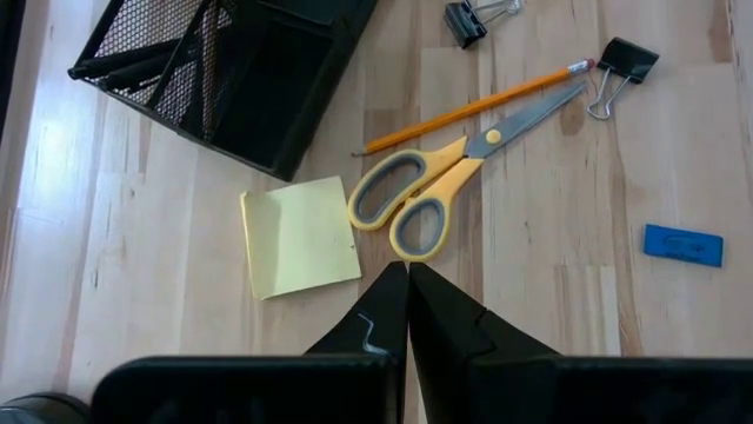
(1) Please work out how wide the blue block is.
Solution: 1.9 cm.
